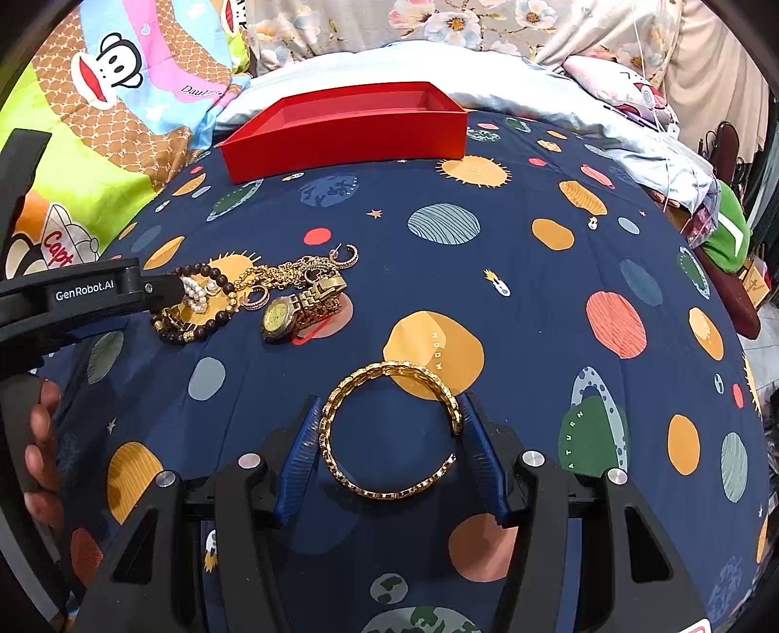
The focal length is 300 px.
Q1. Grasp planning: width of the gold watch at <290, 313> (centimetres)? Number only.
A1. 1.7

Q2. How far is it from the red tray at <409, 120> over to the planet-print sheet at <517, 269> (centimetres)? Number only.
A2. 16.6

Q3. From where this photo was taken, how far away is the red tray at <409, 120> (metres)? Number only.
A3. 0.219

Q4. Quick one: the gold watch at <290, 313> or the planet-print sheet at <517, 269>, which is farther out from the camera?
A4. planet-print sheet

